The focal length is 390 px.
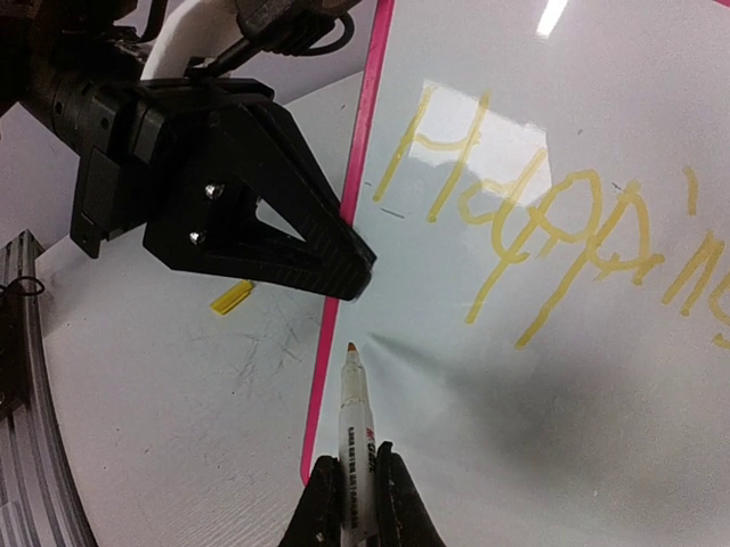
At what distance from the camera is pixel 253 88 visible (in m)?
0.164

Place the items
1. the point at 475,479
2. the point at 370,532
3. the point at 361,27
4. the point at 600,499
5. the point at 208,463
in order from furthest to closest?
the point at 361,27
the point at 208,463
the point at 475,479
the point at 600,499
the point at 370,532

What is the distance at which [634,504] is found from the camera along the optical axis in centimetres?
11.0

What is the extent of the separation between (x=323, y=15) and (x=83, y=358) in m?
0.377

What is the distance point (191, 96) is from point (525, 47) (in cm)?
11.0

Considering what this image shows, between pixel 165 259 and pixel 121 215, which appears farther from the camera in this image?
pixel 165 259

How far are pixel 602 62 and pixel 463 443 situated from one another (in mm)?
146

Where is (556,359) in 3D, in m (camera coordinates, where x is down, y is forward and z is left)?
(0.029, 0.118, -0.067)

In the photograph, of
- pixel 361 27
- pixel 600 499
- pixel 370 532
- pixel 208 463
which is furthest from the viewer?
pixel 361 27

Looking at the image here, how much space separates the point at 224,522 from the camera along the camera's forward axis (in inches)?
8.85

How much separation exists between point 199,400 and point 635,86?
0.328 meters

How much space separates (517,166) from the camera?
109 millimetres

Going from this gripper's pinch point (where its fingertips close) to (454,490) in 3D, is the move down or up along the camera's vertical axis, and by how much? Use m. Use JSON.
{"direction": "down", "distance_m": 0.045}

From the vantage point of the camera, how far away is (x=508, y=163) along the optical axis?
0.363ft

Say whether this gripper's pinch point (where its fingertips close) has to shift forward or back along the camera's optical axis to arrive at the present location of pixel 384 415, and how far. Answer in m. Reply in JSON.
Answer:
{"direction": "forward", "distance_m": 0.068}

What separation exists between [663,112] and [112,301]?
0.457m

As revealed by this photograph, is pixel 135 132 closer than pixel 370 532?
No

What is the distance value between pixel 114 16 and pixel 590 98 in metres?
0.187

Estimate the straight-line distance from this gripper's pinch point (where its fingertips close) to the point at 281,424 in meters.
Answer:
0.193

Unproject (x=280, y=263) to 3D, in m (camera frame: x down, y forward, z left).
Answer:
(-0.004, 0.145, 0.029)

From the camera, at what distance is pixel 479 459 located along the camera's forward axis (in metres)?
0.143

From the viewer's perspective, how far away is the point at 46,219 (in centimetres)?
44.3

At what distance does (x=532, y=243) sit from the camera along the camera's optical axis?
11.3 centimetres

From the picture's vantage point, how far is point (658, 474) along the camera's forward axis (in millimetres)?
103

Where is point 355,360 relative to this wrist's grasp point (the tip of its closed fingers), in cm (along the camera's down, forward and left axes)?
(-2.2, 3.8, 0.3)

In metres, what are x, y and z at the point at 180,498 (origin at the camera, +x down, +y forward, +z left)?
(0.165, 0.236, 0.129)

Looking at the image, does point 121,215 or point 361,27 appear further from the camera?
point 361,27
